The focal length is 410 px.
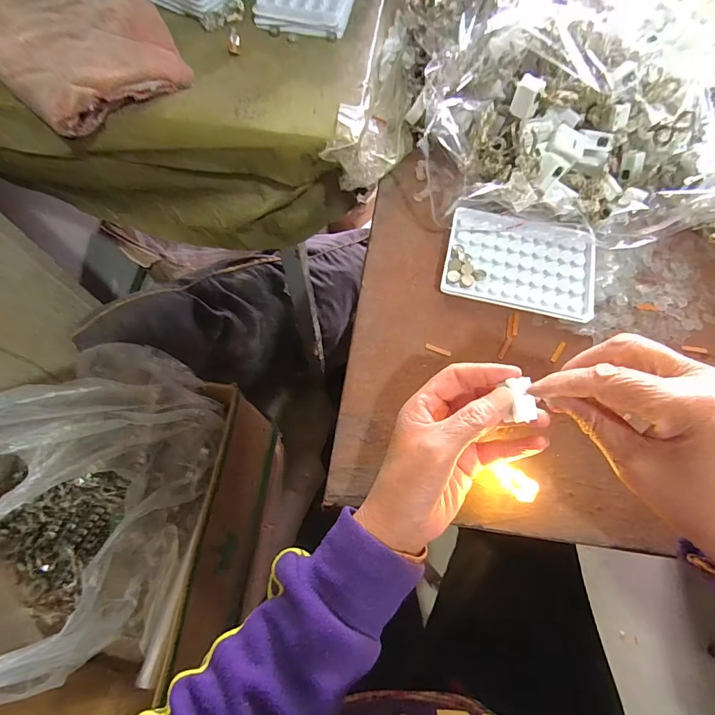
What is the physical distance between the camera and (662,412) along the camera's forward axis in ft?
0.590

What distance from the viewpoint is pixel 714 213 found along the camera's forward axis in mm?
382

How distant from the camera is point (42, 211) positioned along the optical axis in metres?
0.846

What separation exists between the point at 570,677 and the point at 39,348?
0.770 meters

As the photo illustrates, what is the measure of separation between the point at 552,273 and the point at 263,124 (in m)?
0.293

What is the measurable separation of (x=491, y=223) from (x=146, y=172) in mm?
353

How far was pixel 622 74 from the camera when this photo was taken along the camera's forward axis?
340mm

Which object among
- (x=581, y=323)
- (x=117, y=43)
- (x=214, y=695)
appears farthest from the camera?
(x=117, y=43)

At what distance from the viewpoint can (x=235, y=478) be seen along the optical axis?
1.894ft

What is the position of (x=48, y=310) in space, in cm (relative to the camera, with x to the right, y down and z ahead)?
(-43.9, -6.5, 60.0)

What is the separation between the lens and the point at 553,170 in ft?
1.119

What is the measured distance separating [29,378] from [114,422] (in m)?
0.203

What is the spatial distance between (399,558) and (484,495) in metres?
0.085

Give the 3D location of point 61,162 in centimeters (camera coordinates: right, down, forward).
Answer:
(-31.2, -20.4, 45.4)

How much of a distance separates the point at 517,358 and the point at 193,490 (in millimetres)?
438

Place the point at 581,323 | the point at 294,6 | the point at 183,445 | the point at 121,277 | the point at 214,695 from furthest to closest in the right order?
the point at 121,277 → the point at 183,445 → the point at 294,6 → the point at 581,323 → the point at 214,695

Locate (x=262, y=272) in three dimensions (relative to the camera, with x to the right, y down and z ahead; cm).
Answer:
(-17.9, -15.8, 79.0)

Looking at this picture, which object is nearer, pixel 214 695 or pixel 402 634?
pixel 214 695

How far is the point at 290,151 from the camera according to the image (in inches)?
15.31

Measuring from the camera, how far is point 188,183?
1.490ft

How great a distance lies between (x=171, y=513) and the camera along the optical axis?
526 millimetres

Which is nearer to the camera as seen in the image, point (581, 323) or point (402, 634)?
point (581, 323)
